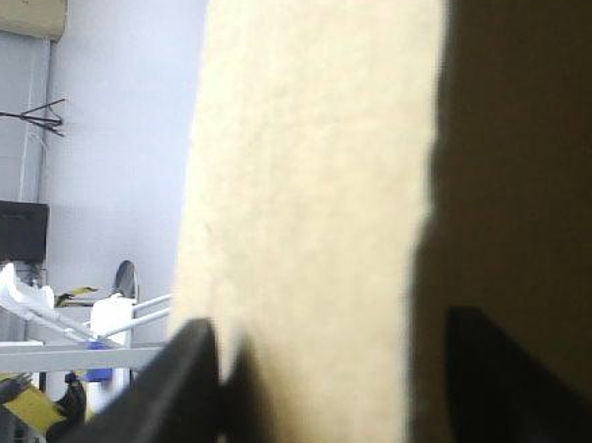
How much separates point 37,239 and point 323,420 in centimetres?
403.1

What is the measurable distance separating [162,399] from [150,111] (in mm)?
2949

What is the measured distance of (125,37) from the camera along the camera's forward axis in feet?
10.772

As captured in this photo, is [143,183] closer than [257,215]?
No

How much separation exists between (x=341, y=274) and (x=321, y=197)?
14mm

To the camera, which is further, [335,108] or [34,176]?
[34,176]

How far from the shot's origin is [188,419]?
0.293ft

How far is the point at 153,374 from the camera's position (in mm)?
97

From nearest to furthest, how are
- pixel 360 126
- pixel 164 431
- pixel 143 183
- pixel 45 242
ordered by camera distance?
pixel 164 431
pixel 360 126
pixel 143 183
pixel 45 242

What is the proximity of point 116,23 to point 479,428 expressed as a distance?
3.578 meters

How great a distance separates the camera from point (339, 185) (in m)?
0.114

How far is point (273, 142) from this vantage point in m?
0.125

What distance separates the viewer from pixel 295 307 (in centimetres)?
11.4

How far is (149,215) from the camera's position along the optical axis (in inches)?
110.58

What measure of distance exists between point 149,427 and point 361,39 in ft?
0.239

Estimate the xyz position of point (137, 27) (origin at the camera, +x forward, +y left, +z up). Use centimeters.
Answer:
(317.7, 75.1, 92.3)

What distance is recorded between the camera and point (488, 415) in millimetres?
89

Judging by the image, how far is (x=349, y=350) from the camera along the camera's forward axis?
108 millimetres

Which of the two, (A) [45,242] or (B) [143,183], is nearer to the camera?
(B) [143,183]

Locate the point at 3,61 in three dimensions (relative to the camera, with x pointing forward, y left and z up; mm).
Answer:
(4108, 1760, 972)

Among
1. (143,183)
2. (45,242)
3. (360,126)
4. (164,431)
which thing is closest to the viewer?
(164,431)

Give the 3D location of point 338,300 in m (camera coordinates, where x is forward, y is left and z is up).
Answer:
(0.110, -0.007, -0.013)
